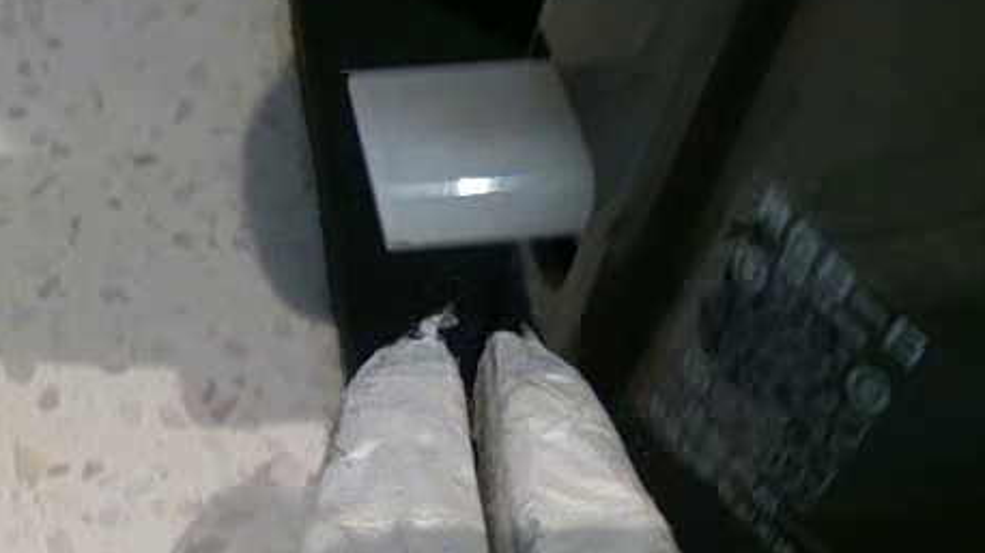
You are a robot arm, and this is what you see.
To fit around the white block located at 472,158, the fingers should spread 2cm.
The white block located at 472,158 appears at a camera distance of 12cm.
